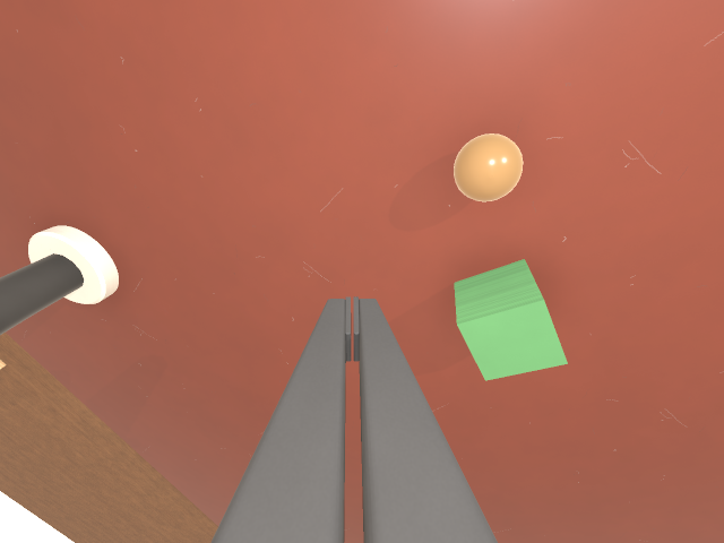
Of the cube at (507, 322) and the ball at (488, 167), the one sitting further away is the cube.
The distance of the cube at (507, 322) from the ball at (488, 167) is about 0.106 metres.
The spot at (506, 198) lies at a distance from the spot at (15, 27) of about 0.402 metres.
From the viewpoint of this photo, the spot at (630, 175) is 0.222 metres away.
